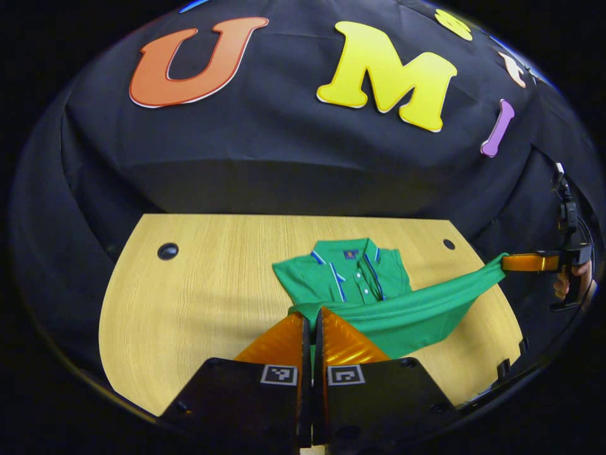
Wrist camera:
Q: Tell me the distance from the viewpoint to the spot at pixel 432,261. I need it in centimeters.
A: Along the camera's viewing axis, the spot at pixel 432,261 is 47.8 cm out.
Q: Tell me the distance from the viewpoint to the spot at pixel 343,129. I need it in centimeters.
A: The depth of the spot at pixel 343,129 is 37.5 cm.
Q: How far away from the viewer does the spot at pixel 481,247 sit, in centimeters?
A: The camera depth at the spot at pixel 481,247 is 69.5 cm.
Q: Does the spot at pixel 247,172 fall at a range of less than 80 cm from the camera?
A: yes
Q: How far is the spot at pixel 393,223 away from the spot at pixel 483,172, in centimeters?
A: The distance of the spot at pixel 393,223 from the spot at pixel 483,172 is about 44.4 cm.
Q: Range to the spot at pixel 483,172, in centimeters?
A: The distance between the lens and the spot at pixel 483,172 is 49.0 cm.
